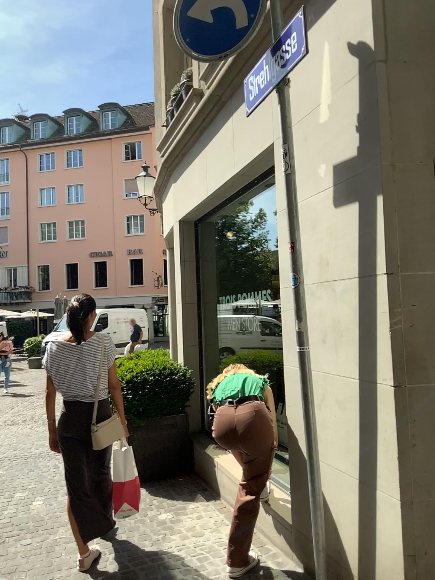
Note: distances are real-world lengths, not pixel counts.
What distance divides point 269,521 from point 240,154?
2.53 metres

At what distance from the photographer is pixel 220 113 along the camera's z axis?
3812mm

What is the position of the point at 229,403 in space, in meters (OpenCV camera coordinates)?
(0.06, 0.67, 2.81)

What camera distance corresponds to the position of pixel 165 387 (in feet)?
15.2

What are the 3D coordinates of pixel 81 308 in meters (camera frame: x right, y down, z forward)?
(-0.88, 0.13, 3.11)

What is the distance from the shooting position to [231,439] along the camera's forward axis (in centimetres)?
267

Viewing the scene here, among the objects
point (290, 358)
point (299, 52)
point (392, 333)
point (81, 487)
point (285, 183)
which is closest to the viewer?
point (392, 333)

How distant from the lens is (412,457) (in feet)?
6.37

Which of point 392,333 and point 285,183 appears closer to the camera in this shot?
point 392,333

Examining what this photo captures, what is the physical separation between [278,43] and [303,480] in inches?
88.0

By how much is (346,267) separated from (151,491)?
9.82 feet

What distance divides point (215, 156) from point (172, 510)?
2.83 m

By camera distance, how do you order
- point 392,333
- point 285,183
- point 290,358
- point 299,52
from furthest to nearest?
point 290,358, point 285,183, point 299,52, point 392,333

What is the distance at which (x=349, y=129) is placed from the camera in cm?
223

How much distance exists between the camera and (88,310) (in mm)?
3111

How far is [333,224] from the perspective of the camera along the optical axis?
2350mm

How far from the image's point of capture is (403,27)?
2078 mm

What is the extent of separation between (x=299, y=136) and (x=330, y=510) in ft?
6.24

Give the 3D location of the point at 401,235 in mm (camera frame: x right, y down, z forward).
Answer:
(760, -219, 2002)

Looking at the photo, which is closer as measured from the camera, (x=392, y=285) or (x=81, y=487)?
(x=392, y=285)

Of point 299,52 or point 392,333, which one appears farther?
point 299,52

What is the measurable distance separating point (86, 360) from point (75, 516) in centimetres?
96

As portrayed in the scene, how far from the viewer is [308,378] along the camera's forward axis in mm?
2584
